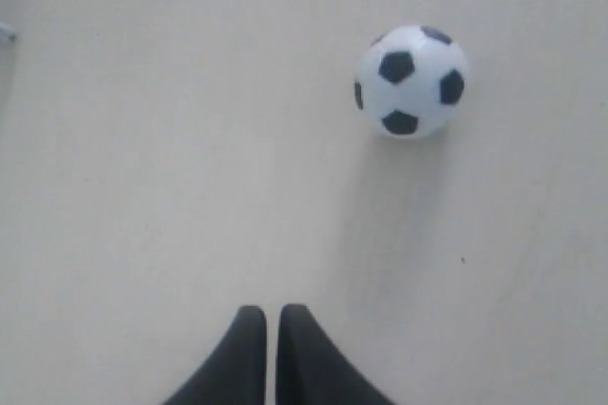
Quick check: fingertips to the soccer ball, along the approach axis, how far? Roughly is fine. Answer in a sentence.
I'd say 5 cm.

How far must the end effector travel sideways and vertically to aim directly at the soccer ball? Roughly is fine. Reply in plain English.
4 cm right and 6 cm up to line up with the soccer ball.

